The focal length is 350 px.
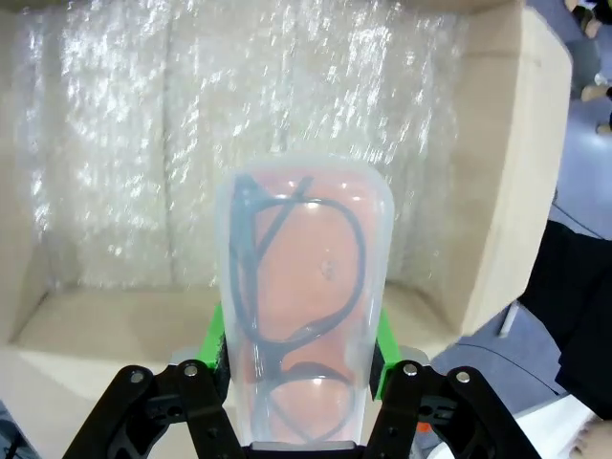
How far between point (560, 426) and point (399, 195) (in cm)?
94.9

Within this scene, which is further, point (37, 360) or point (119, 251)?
point (119, 251)

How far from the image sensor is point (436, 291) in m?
0.274

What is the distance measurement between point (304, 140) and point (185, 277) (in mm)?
155

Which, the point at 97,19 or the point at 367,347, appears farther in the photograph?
the point at 97,19

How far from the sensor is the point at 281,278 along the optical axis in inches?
4.22

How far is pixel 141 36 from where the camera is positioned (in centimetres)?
20.6

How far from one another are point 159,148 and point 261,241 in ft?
0.602

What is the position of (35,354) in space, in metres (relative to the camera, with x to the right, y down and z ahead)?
(-0.201, 0.088, 0.188)

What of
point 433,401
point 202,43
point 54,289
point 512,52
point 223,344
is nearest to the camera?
point 433,401

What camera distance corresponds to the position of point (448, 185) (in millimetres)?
258

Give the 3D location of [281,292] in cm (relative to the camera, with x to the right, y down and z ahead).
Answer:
(-0.8, 1.8, 10.8)

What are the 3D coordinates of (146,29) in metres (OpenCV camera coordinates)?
(-0.118, -0.152, 0.204)

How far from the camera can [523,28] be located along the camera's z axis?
0.168 m

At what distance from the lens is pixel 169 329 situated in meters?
0.237

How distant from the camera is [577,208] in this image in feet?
4.642

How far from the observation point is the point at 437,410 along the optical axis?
92 millimetres

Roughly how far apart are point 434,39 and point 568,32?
5.289 ft

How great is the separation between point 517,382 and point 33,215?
2489 mm

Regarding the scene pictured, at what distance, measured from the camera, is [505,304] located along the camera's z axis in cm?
27.8

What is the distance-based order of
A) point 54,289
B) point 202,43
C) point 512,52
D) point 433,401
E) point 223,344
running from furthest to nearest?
point 54,289 → point 202,43 → point 512,52 → point 223,344 → point 433,401

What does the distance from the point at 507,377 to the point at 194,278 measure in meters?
2.203

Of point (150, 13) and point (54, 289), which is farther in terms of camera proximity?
point (54, 289)
